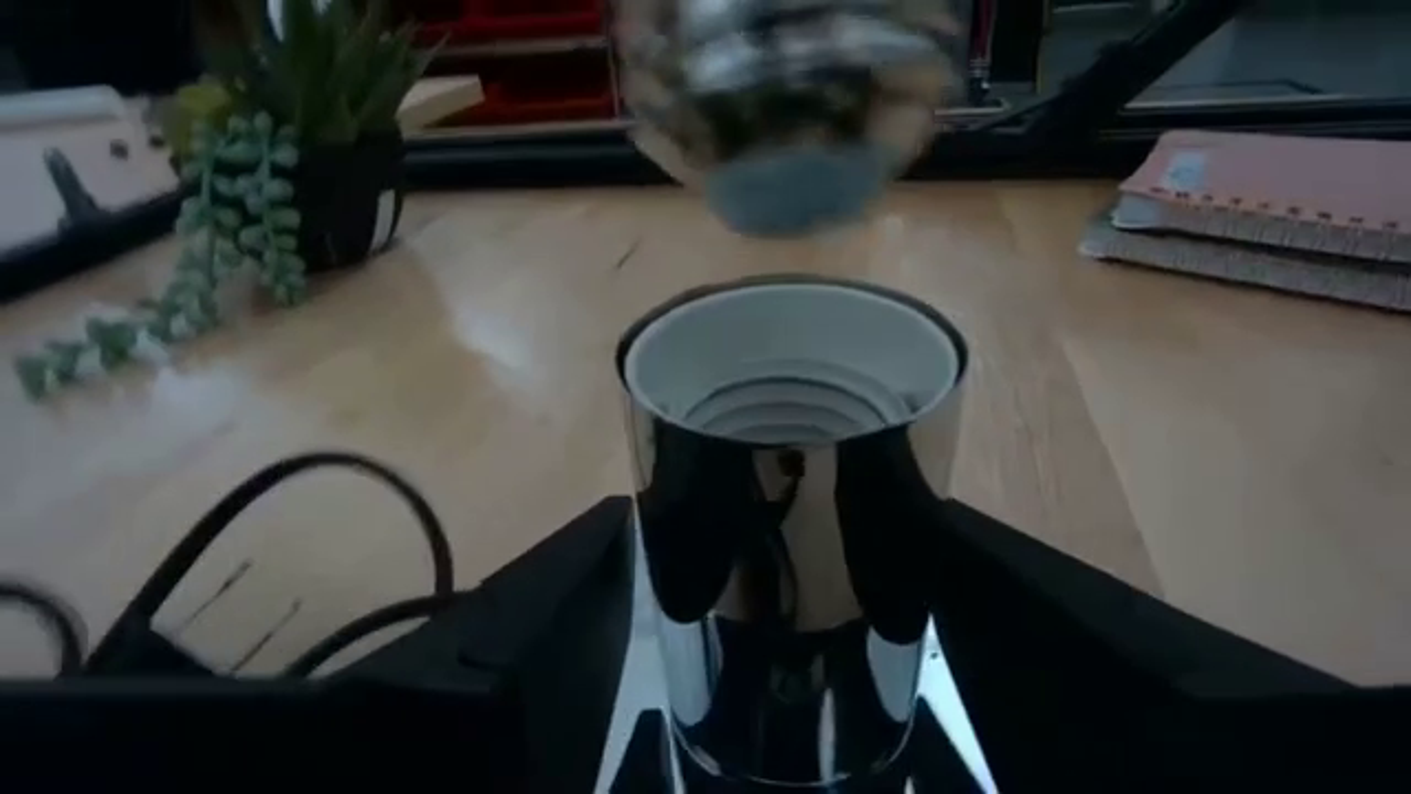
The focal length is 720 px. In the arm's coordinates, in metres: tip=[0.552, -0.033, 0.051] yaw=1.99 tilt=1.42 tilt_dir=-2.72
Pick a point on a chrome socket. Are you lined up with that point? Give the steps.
Chrome socket: pixel (794, 367)
Going straight down, the gripper lands at: (777, 527)
Offset right in the picture ≈ 0.003 m
Offset up in the picture ≈ -0.001 m
Picture right, in the arm's axes = (cos(yaw), sin(yaw)) = (cos(1.99), sin(1.99)) = (-0.407, 0.913)
Picture up, in the arm's axes = (-sin(yaw), cos(yaw)) = (-0.913, -0.407)
Move = offset right * picture right + offset up * picture up = 0.003 * (-0.407, 0.913) + (-0.001) * (-0.913, -0.407) = (0.000, 0.003) m
Target = tip + move = (0.552, -0.033) + (0.000, 0.003) = (0.552, -0.030) m
Distance to move = sqrt(0.000^2 + 0.003^2) = 0.003 m
Lined up (within 0.02 m)? 0.003 < 0.02, so yes
